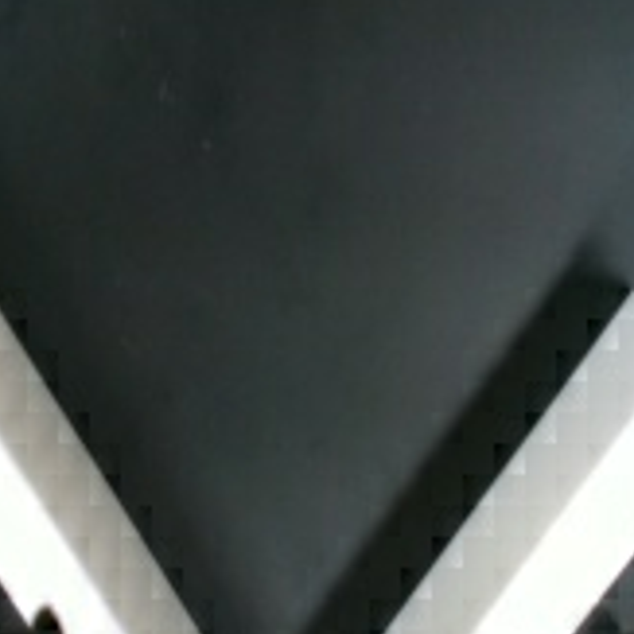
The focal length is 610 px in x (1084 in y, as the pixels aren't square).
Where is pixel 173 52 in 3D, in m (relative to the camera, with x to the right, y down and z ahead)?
(-0.036, -0.037, 0.153)

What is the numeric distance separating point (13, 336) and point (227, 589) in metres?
0.072

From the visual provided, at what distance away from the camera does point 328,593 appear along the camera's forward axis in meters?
0.182

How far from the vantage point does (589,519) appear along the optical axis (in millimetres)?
156

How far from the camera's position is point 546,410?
17.4cm

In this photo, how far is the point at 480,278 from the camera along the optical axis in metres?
0.167

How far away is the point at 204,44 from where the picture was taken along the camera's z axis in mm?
154

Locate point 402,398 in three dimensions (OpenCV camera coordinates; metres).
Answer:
(0.024, 0.013, 0.172)

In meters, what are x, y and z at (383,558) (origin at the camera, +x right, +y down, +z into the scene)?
(0.019, 0.040, 0.180)

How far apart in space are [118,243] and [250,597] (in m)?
0.070

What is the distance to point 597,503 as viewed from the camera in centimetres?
15.6

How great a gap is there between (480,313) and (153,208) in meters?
0.089

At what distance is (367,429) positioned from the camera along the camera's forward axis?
17.3 cm

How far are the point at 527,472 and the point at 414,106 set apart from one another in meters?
0.063

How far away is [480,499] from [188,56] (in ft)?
0.347

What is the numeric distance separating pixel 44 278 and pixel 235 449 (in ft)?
0.190

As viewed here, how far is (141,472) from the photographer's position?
173 mm

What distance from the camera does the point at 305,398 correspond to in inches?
6.73
